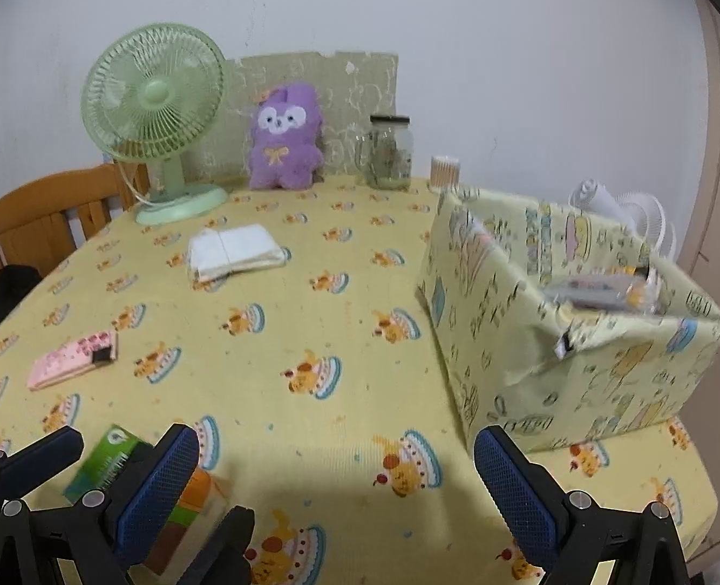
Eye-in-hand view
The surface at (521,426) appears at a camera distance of 13.1 centimeters.
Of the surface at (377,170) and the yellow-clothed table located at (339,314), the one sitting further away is the surface at (377,170).
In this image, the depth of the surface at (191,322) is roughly 24.7 centimeters.
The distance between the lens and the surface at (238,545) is 7.8 centimeters.
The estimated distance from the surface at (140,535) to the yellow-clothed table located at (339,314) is 21.8 centimeters.
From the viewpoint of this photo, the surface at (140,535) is 5.3 centimeters away.
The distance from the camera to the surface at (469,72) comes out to 57.3 centimeters.
